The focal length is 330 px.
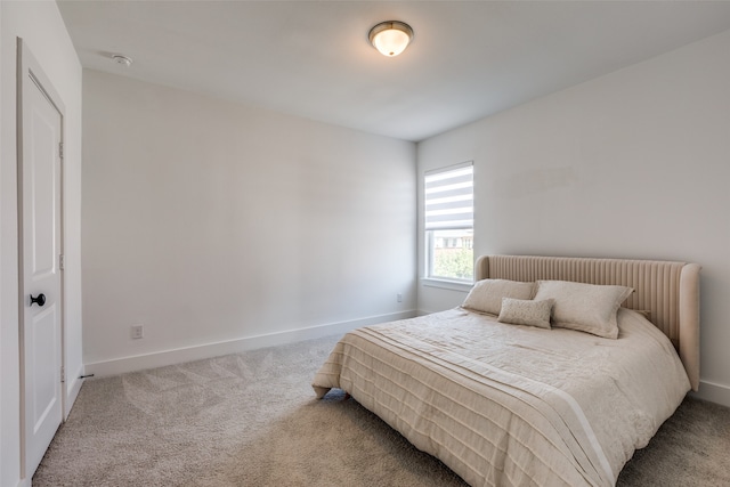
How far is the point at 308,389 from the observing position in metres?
2.66

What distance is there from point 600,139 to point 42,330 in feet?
13.9

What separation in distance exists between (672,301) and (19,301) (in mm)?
3927

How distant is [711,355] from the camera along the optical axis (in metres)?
2.45

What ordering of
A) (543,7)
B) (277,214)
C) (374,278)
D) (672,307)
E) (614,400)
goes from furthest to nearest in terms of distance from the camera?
(374,278) → (277,214) → (672,307) → (543,7) → (614,400)

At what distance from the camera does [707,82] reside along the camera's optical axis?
242 cm

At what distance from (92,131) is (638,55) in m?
4.47

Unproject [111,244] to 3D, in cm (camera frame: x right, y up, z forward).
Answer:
(-221, -1, 292)

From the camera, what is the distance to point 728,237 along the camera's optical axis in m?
2.33

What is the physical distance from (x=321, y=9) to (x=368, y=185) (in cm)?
246

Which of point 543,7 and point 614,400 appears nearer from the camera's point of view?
point 614,400

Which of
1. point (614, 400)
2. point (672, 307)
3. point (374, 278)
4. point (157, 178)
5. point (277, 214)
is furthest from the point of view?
point (374, 278)

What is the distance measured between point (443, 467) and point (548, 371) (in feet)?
2.44

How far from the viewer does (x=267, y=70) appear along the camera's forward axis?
2832 mm

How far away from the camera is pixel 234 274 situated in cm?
349

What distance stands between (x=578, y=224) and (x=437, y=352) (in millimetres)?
2104

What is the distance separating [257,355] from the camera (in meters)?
3.39

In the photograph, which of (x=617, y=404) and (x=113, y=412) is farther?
(x=113, y=412)

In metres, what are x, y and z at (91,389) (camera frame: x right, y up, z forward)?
(-2.14, -1.14, 2.62)

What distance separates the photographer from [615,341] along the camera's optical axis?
217 cm

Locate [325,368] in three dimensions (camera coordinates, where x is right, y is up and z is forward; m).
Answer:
(-0.29, -0.92, 2.45)

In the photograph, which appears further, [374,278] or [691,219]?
[374,278]

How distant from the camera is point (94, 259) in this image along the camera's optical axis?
285 centimetres
